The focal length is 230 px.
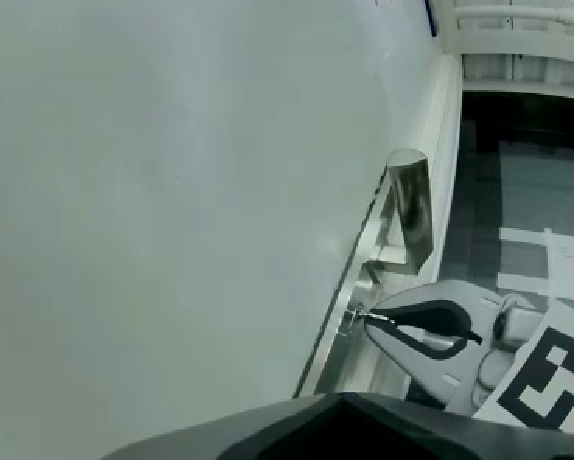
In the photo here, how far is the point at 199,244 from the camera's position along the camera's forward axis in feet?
0.354

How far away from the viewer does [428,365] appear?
0.132 metres

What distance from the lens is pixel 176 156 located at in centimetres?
9.9

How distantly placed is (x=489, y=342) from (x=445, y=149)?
0.452m

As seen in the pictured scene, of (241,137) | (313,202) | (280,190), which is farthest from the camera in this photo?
(313,202)

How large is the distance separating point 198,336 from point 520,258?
0.844 metres

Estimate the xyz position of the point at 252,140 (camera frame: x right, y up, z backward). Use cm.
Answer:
(-1.9, 4.8, -12.8)

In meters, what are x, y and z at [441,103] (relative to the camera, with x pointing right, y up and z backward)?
(0.351, 0.329, -0.479)

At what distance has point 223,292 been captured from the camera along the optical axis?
11.7 centimetres

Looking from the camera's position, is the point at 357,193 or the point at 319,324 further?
the point at 357,193

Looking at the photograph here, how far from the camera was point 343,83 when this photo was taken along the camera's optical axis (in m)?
0.189

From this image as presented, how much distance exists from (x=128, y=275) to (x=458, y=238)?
746 mm

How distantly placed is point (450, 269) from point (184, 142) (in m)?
0.663

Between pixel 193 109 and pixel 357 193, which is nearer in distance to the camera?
pixel 193 109

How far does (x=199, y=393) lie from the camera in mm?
103

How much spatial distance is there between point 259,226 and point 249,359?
8.0cm

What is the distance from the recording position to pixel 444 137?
431mm

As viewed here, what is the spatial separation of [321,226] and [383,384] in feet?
0.672

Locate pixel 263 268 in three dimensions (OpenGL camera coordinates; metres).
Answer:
(-0.014, -0.022, -0.138)

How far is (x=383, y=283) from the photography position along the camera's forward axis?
24.6 centimetres

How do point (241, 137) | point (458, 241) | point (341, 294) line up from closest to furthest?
point (241, 137) → point (341, 294) → point (458, 241)

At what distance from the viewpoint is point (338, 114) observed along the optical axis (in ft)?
0.616

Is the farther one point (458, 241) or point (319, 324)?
point (458, 241)
